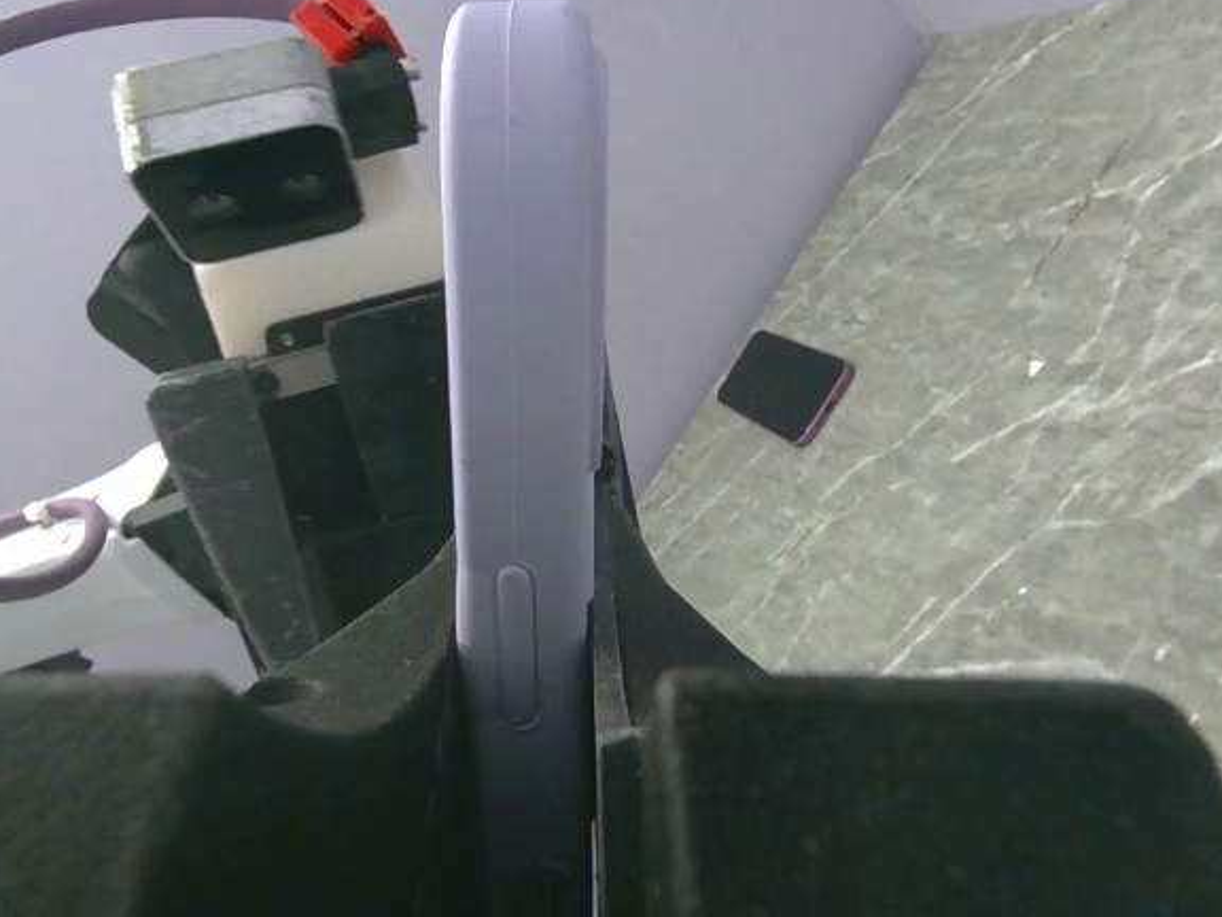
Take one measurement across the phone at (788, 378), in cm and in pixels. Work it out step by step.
Physical size ≈ 7.3 cm
Edge pixels: (762, 427), (807, 346)
Size in the image = √((807 − 762)² + (427 − 346)²) = 93 px
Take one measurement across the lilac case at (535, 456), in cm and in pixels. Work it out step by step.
Physical size ≈ 1.3 cm
Edge pixels: (455, 456), (599, 456)
Size in the image = 599 − 455 = 144 px
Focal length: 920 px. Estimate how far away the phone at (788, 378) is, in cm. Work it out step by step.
Distance = focal length × physical size / size in the image = 920 × 7.3 / 93 = 72.2 cm
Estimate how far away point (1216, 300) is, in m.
0.438
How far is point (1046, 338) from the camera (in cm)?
51.7
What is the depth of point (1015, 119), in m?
0.648
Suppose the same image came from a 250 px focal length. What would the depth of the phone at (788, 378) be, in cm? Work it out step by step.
Distance = focal length × physical size / size in the image = 250 × 7.3 / 93 = 19.6 cm
